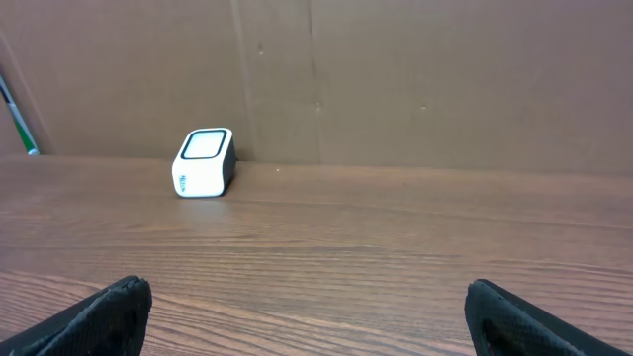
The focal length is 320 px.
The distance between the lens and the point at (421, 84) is 54.6 cm.
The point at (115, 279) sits 38.3 cm from the camera.
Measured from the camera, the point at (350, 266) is 37.5 cm away.
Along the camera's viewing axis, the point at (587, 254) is 36.3 cm out.
